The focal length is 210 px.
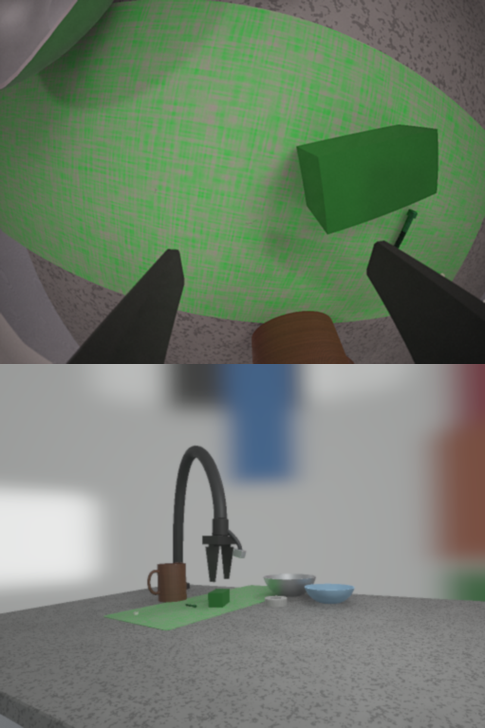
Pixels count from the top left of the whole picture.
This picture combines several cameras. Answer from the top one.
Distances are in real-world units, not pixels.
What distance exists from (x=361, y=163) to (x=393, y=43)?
0.109 m

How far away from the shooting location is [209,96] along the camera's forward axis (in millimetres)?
117

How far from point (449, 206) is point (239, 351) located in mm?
275

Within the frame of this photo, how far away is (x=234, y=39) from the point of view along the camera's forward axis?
10.7 centimetres

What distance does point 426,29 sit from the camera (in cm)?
9.8

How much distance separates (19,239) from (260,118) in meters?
0.298

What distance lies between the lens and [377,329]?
192 millimetres

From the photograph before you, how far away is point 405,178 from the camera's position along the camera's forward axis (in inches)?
3.64

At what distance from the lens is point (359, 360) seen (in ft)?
0.714

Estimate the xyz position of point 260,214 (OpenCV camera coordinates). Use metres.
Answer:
(0.012, 0.022, 0.139)

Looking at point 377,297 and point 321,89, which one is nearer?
point 321,89

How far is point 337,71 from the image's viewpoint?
11.3cm

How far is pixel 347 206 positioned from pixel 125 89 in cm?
14.6

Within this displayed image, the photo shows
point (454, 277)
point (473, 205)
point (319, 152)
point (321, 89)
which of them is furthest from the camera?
point (454, 277)

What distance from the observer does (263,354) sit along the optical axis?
0.456 ft

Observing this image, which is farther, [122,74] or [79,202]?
[79,202]

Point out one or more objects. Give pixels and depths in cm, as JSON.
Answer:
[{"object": "block", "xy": [368, 173], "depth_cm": 9.1}, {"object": "bolt", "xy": [405, 227], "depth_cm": 13.8}]

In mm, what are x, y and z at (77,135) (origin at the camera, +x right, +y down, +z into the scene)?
(-120, -34, 121)
